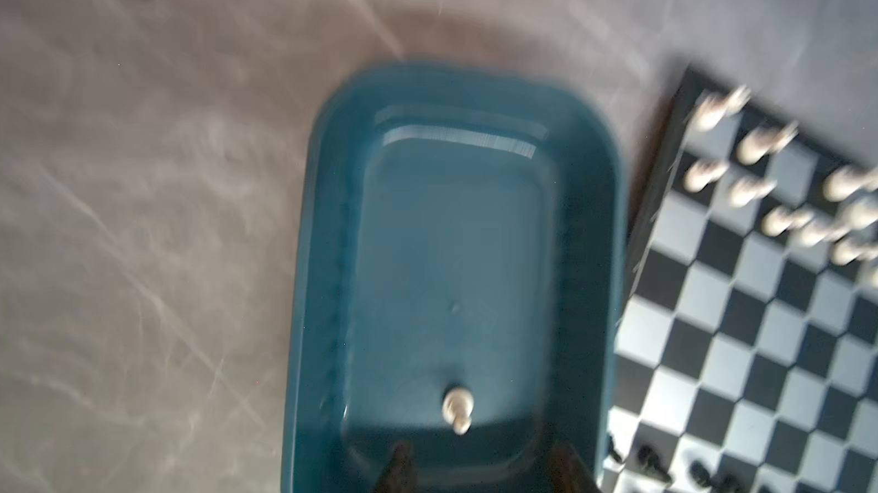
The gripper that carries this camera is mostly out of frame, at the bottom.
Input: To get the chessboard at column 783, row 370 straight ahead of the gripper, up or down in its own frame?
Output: down
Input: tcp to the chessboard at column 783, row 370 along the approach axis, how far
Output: approx. 14.8 centimetres
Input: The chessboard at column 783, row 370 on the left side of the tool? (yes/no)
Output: no
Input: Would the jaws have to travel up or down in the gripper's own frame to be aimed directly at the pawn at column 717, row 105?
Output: up
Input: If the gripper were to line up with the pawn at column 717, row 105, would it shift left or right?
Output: right
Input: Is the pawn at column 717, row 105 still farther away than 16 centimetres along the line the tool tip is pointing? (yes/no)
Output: yes
